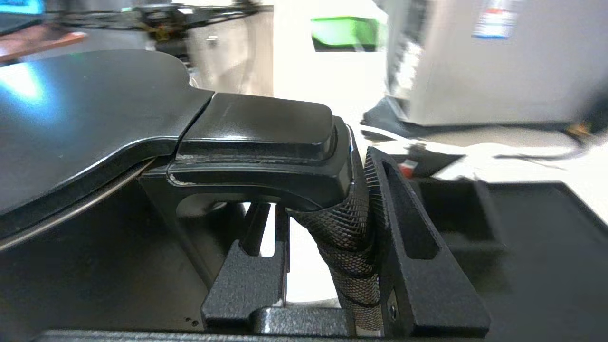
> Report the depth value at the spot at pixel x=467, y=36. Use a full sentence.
The range from the camera to the spot at pixel x=467, y=36 is 42.0 cm.
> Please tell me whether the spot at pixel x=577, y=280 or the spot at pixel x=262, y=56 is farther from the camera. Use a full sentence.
Between the spot at pixel x=577, y=280 and the spot at pixel x=262, y=56, the more distant from the lens is the spot at pixel x=262, y=56.
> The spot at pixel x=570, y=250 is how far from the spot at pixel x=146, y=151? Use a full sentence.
Taking depth into account, the spot at pixel x=146, y=151 and the spot at pixel x=570, y=250 are 45.1 cm apart.
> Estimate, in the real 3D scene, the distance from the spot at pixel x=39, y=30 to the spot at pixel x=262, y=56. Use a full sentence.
The straight-line distance between the spot at pixel x=39, y=30 and the spot at pixel x=262, y=56 is 81.1 cm.
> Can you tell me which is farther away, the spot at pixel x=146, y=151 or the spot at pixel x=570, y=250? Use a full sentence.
Of the spot at pixel x=146, y=151 and the spot at pixel x=570, y=250, the one with the larger depth is the spot at pixel x=570, y=250.
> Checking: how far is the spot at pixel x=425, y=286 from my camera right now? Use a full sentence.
Seen from the camera, the spot at pixel x=425, y=286 lies at a depth of 7.0 cm.
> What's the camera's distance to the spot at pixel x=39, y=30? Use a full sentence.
Relative to the camera, the spot at pixel x=39, y=30 sits at a depth of 105.7 cm.
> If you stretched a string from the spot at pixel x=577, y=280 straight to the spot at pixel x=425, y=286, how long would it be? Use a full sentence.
The spot at pixel x=425, y=286 lies at a distance from the spot at pixel x=577, y=280 of about 38.0 cm.
